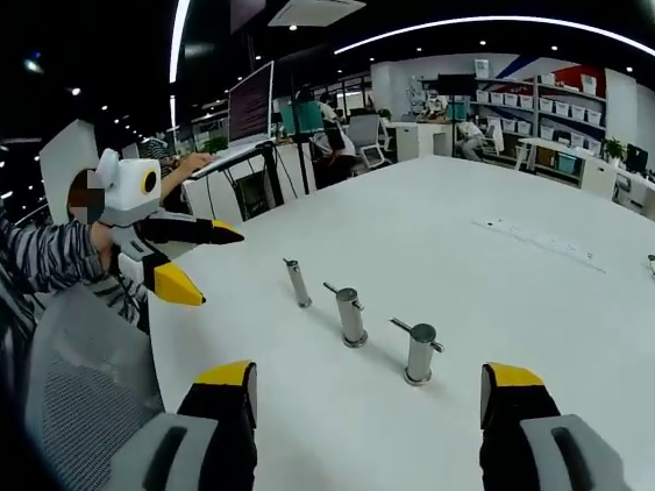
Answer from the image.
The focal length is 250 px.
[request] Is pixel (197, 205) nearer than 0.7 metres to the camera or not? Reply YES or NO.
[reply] NO
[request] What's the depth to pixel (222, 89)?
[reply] ~4.32 metres
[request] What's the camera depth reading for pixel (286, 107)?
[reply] ~1.69 metres
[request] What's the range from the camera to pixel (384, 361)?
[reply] ~0.21 metres
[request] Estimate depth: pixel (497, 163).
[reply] ~3.51 metres
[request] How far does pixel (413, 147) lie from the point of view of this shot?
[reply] ~3.14 metres
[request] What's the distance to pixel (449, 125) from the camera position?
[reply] ~3.32 metres
